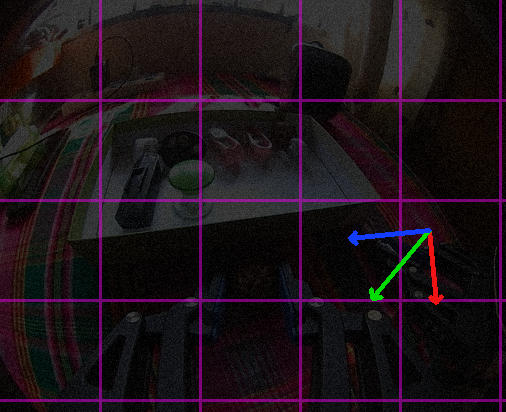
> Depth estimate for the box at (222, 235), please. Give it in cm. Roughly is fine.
It's about 12 centimeters away.
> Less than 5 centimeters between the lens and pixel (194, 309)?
Nope.
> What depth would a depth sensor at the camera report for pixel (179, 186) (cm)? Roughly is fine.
That's 12 centimeters.
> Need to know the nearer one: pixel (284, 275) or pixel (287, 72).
Pixel (284, 275), by the look of it.
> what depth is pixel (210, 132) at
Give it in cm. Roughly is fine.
Depth: 18 centimeters.
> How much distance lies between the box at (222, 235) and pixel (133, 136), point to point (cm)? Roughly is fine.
Just about 16 centimeters.
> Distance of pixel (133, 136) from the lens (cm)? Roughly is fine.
About 18 centimeters.
